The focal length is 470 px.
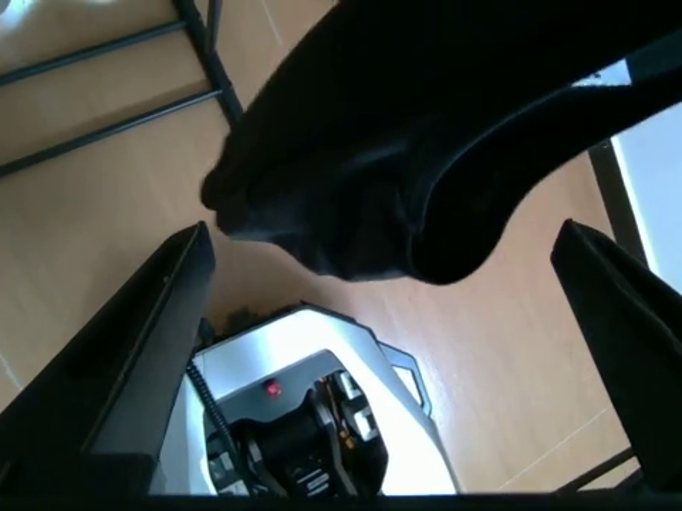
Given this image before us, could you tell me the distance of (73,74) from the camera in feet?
3.298

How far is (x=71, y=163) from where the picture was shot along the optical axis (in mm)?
1009

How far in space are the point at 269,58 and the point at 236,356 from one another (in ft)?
2.366

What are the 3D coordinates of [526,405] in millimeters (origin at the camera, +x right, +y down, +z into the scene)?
(568, 459, 1408)

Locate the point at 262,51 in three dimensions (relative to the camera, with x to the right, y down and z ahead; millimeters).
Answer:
(-192, -498, 1135)

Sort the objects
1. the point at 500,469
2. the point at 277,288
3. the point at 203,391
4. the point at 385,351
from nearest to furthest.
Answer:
the point at 203,391, the point at 385,351, the point at 277,288, the point at 500,469

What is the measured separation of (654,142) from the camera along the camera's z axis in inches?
50.36

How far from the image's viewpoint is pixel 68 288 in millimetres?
1015

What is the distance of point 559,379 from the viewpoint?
4.744ft

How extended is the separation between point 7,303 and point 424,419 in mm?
913

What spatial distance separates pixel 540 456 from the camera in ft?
4.688

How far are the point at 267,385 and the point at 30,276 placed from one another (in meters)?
0.561

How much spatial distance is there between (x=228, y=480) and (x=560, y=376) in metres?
1.061

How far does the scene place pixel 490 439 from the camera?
1.369 metres

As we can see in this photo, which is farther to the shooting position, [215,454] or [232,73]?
[232,73]

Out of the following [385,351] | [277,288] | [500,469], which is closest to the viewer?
[385,351]

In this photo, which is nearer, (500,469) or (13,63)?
(13,63)

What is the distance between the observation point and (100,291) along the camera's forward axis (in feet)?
3.394

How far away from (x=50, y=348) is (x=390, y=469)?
773 mm

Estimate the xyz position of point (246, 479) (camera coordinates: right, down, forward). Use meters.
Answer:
(-0.189, 0.448, 0.932)

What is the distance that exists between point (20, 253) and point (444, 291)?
101.8cm

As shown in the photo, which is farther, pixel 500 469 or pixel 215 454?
pixel 500 469

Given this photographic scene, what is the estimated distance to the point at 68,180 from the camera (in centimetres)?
100.8
